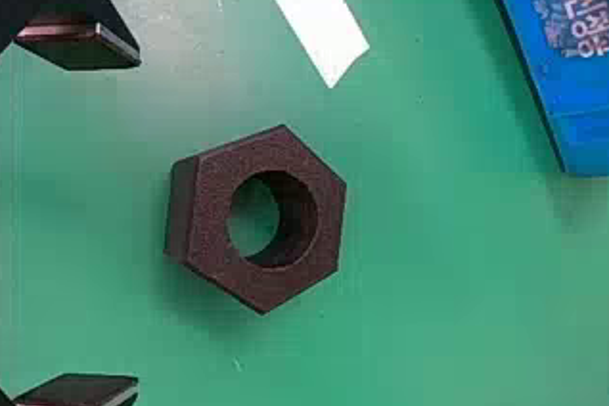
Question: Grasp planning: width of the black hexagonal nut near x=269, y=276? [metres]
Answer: roughly 0.093 m

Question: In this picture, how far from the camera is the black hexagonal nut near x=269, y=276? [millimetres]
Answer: The black hexagonal nut near x=269, y=276 sits about 213 mm away.

